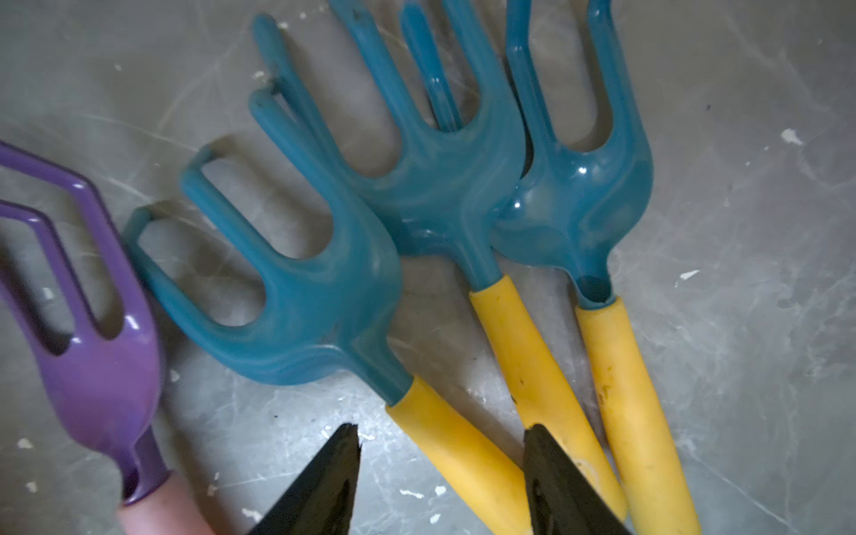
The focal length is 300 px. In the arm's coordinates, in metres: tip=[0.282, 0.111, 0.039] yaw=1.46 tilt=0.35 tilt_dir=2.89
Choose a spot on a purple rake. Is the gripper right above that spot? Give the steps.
Purple rake: pixel (102, 370)
Going straight down, the gripper lands at: (436, 407)
Gap right in the image ≈ -0.118 m
Gap up in the image ≈ 0.014 m
Image right, in the arm's axes = (cos(yaw), sin(yaw)) = (cos(1.46), sin(1.46)) = (0.111, 0.994)
Image up, in the arm's axes = (-sin(yaw), cos(yaw)) = (-0.994, 0.111)
Move = gap right · image right + gap up · image up = -0.118 · (0.111, 0.994) + 0.014 · (-0.994, 0.111) = (-0.027, -0.116) m
Goal = tip + move = (0.282, 0.111) + (-0.027, -0.116) = (0.255, -0.005) m
Length of the move = √((-0.027)² + (-0.116)²) = 0.119 m
Lined up (within 0.02 m)? 0.119 ≥ 0.02, so no
